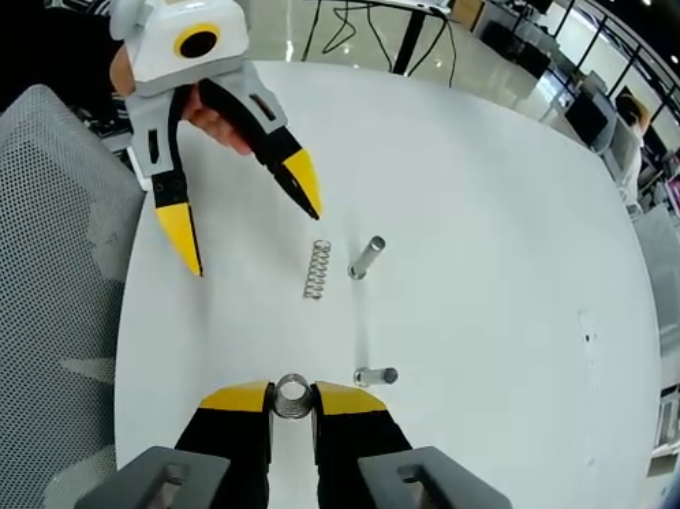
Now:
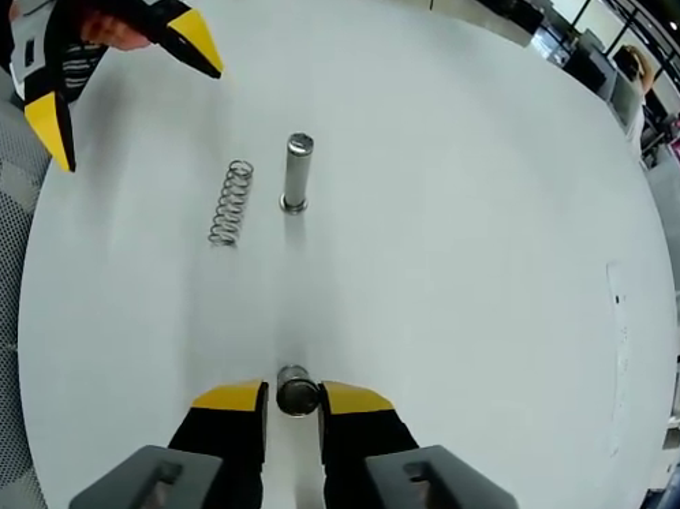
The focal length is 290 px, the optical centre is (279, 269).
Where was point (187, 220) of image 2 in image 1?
[284, 279]
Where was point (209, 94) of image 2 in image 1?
hidden
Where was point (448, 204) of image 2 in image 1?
[457, 271]
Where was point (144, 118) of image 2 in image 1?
[233, 185]
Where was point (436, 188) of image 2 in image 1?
[449, 260]
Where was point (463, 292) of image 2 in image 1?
[464, 333]
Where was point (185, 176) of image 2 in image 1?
[278, 244]
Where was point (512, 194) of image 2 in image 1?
[505, 259]
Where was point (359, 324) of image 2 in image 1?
[398, 353]
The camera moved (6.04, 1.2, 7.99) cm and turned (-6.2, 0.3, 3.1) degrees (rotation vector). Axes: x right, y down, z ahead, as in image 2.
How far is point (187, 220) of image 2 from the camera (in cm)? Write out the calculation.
In image 1: (284, 279)
Lens distortion: small
Corrected for the turn = (284, 279) rotated by (6.2, -0.3, -3.1) degrees = (282, 247)
Disparity in x = 282 − 187 = 95 px
Pixels from centre = 282 − 279 = 3 px
Depth = (focal length × move right − pixels from centre × move ahead) / disparity = (290 × 6.04 − 3 × 7.99) / 95 = (1751.6 − 23.97) / 95 = 1727.63 / 95 = 18.2 cm
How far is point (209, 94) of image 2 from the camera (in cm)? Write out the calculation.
In image 1: hidden, so can't triangulate
Depth by eye ≈ 21.3 cm
